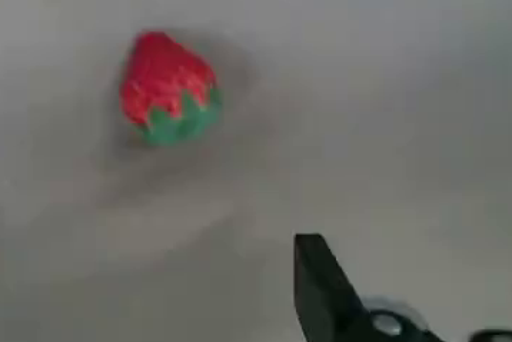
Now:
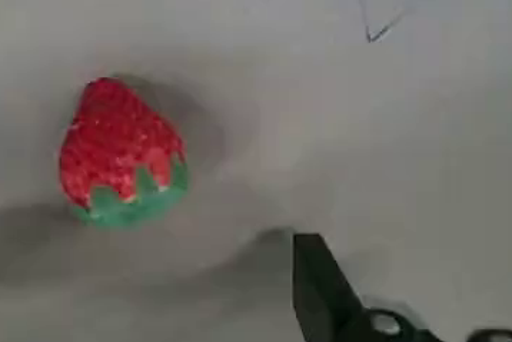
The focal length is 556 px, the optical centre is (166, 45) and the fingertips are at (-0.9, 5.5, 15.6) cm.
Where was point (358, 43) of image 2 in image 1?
out of view
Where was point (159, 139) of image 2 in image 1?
[197, 71]
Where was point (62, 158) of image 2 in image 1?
[123, 90]
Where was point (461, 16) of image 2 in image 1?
out of view
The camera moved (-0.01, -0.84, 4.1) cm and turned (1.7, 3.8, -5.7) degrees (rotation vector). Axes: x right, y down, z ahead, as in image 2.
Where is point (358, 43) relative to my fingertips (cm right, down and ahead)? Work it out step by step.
Match in image 1: out of view, so can't triangulate
Depth by eye ≈ 14.9 cm
Right of the camera = (x - centre x) * depth / focal length = (358 - 166) * 14.9 / 556 = 5.1 cm
Down from the camera = (y - centre y) * depth / focal length = (43 - 45) * 14.9 / 556 = -0.1 cm
Offset = (right, down, depth) - fingertips = (5.1, -0.1, 14.9) - (-0.9, 5.5, 15.6) = (6.0, -5.6, -0.7) cm
Would the fingertips close on that exact spot? no
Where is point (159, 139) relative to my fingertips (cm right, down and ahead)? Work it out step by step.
Match in image 1: (197, 71)
Lens distortion: small
With the camera's turn undone = (197, 71) rotated by (-1.7, -3.8, 5.7) degrees = (157, 89)
Shift in y = 89 - 139 = -50 px
Pixels from centre = 89 - 45 = 44 px
Depth = (focal length * move down - pixels from centre * move ahead) / shift = (556 * (-0.84) - 44 * 4.1) / (-50) = (-467.04 - 180.4) / (-50) = -647.44 / (-50) = 12.9 cm
Right of the camera = (x - centre x) * depth / focal length = (159 - 166) * 12.9 / 556 = -0.2 cm
Down from the camera = (y - centre y) * depth / focal length = (139 - 45) * 12.9 / 556 = 2.2 cm
Offset = (right, down, depth) - fingertips = (-0.2, 2.2, 12.9) - (-0.9, 5.5, 15.6) = (0.7, -3.3, -2.7) cm
Would the fingertips close on that exact spot? no
